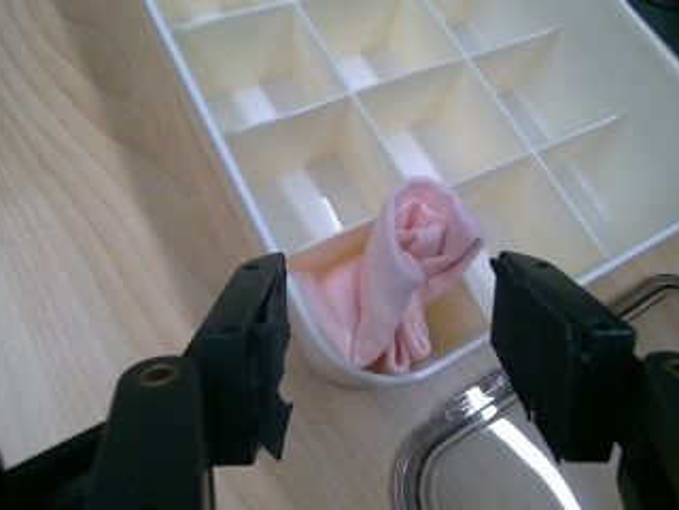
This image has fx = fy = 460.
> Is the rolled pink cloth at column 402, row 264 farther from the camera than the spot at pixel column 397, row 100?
No
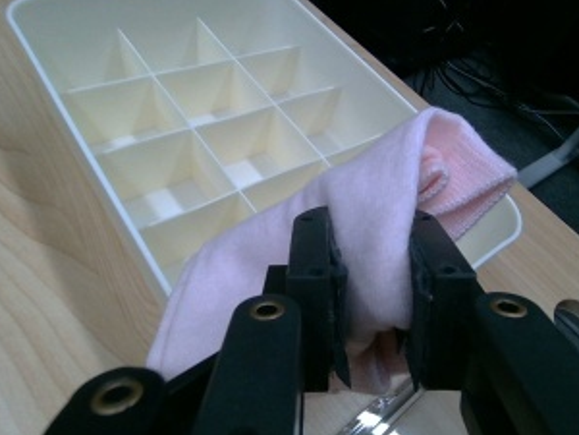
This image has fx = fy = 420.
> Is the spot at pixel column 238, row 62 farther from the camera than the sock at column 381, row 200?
Yes
